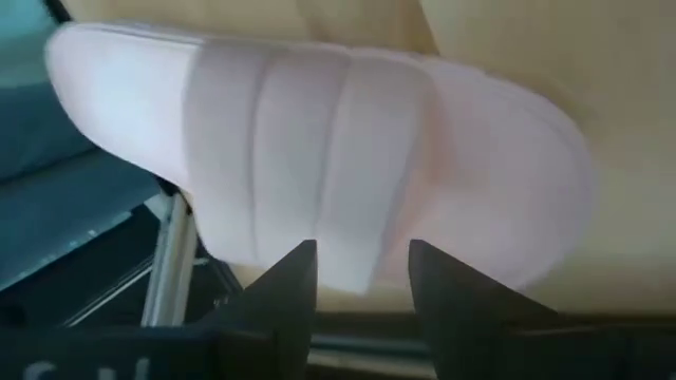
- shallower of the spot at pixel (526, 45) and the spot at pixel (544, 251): spot at pixel (526, 45)
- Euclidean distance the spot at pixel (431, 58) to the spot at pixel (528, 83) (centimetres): 3.3
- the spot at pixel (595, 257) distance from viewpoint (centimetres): 12.3
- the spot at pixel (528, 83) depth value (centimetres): 11.0
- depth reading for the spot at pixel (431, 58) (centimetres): 12.0
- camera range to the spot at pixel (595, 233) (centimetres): 12.1
